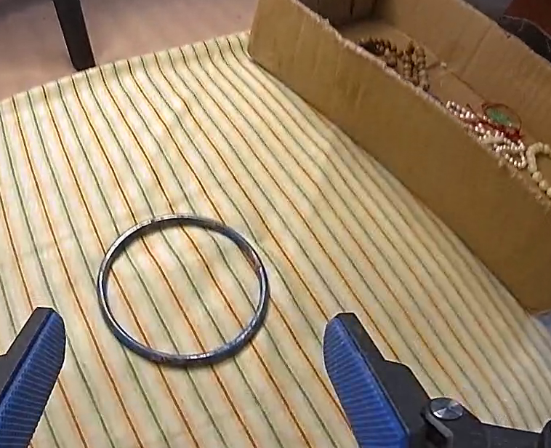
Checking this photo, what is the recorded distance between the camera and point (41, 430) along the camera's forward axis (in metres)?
0.13

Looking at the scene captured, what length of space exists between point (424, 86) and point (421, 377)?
0.725 feet

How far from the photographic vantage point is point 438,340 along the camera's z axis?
20.3 cm

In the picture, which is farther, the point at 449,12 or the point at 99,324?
the point at 449,12

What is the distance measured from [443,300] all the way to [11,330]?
200 mm

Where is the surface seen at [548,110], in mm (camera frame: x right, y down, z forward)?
(228, -86, 309)

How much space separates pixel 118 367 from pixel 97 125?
133mm

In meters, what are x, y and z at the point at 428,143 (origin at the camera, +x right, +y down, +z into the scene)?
(0.080, -0.040, 0.220)

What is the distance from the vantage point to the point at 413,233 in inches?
9.30

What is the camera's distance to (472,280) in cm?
23.1

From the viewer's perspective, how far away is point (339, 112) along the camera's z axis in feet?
0.85

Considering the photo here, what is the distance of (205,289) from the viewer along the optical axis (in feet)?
0.61

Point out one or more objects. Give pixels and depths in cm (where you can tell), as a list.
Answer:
- dark thin bangle [183,289]
- green pendant [498,118]: 32.5 cm
- cardboard box [421,140]: 22.2 cm

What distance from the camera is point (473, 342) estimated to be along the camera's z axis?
208 mm

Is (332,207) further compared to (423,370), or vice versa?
(332,207)

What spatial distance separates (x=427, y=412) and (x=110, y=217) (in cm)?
16.1

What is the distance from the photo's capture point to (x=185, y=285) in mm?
185

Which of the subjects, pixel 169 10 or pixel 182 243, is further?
pixel 169 10
